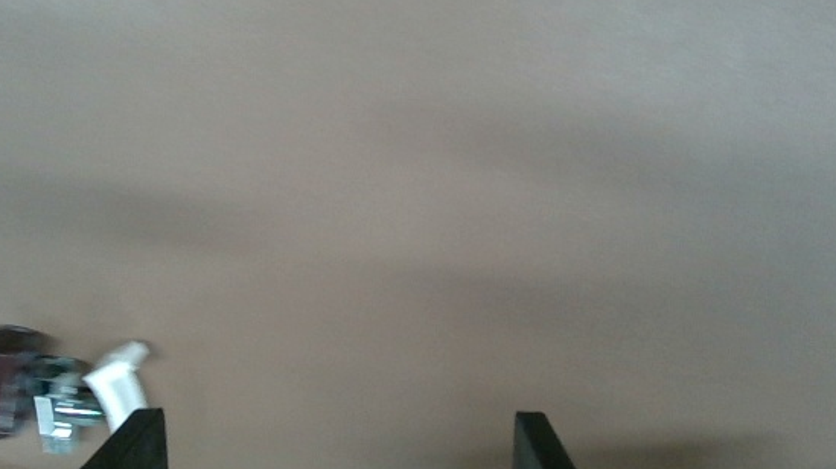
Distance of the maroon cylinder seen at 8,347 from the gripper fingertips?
10.4 inches.
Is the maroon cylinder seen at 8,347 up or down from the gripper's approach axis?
Down.
